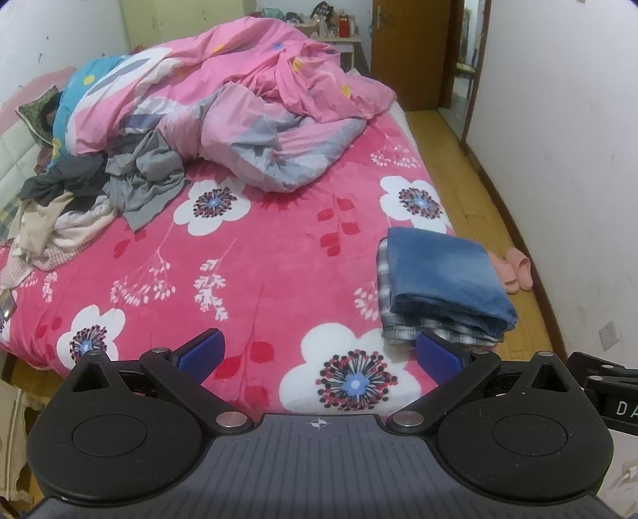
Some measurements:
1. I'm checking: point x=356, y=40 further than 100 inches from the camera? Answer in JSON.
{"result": false}
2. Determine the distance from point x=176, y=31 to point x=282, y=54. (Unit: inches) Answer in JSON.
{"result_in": 58.4}
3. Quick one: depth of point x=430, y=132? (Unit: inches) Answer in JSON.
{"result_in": 83.1}
